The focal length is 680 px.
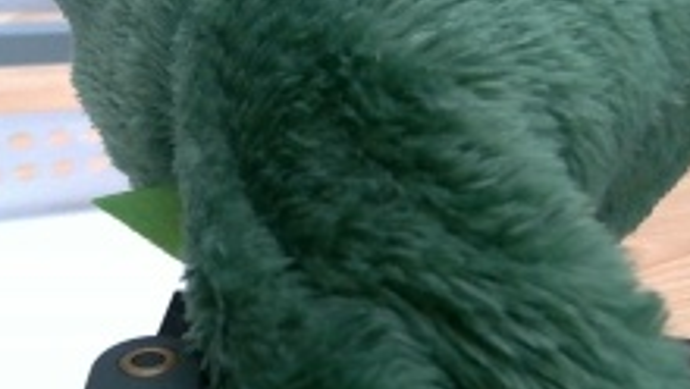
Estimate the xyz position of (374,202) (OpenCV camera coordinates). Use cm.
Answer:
(0.3, 0.1, 6.6)

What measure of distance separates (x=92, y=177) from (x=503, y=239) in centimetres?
26.3

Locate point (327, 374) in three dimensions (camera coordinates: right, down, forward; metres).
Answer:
(-0.002, 0.017, 0.063)

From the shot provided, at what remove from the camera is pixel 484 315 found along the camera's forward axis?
0.201 feet

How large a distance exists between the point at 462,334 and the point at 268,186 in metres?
0.025

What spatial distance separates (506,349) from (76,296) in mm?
239

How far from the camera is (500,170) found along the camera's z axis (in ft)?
0.210

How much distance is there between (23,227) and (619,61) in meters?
0.272

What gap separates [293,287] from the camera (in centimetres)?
6.8

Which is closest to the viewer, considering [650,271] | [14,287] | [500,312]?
[500,312]

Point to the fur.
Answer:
[403,183]

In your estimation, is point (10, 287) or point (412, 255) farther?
point (10, 287)

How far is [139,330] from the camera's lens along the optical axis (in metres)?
0.258

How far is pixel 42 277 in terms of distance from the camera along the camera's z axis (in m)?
0.268

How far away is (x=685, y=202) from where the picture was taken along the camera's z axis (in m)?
0.403

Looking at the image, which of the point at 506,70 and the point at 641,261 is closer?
the point at 506,70

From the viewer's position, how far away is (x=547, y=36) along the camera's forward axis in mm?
70

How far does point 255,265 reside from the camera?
69 mm
